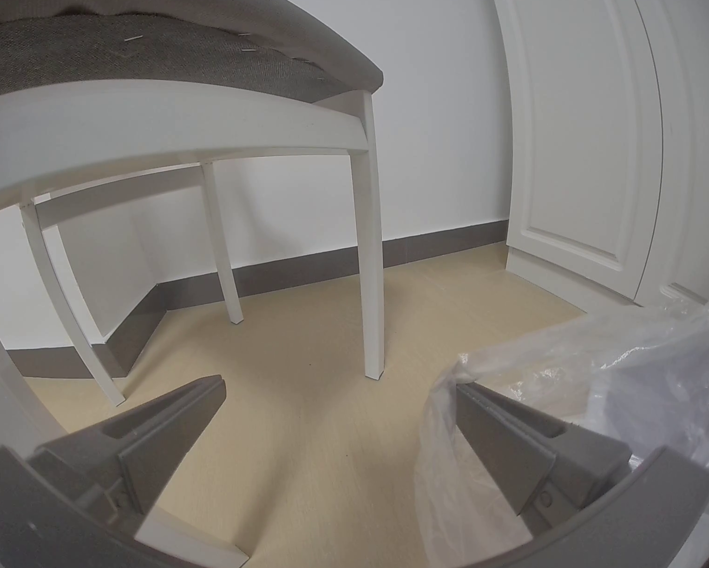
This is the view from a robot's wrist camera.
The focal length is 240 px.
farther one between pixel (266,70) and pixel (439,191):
Pixel (439,191).
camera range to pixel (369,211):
278 millimeters.
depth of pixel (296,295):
674 millimeters.
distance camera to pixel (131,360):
396 millimeters.
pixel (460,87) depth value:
618 millimeters.
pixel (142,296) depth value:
489 millimeters.
